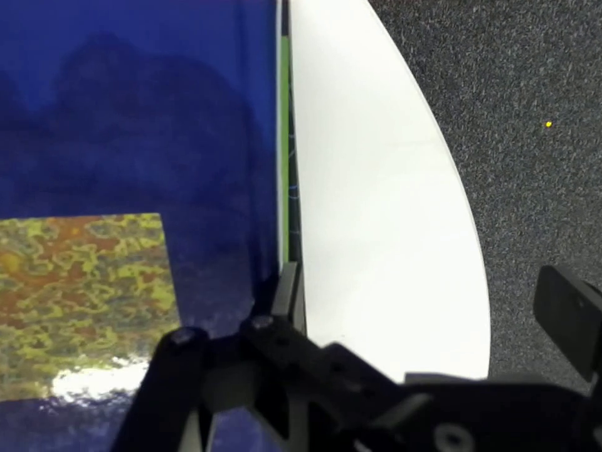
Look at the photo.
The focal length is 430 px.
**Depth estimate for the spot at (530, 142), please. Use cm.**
The camera is 107.8 centimetres from the spot at (530, 142).

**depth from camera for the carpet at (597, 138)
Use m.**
Close to 1.089 metres.

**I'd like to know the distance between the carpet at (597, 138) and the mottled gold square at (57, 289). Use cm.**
The distance is about 130.9 centimetres.

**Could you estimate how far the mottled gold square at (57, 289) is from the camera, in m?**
I'd estimate 0.142 metres.

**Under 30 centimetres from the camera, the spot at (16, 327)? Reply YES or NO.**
YES.

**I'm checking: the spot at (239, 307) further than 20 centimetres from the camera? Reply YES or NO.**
NO.

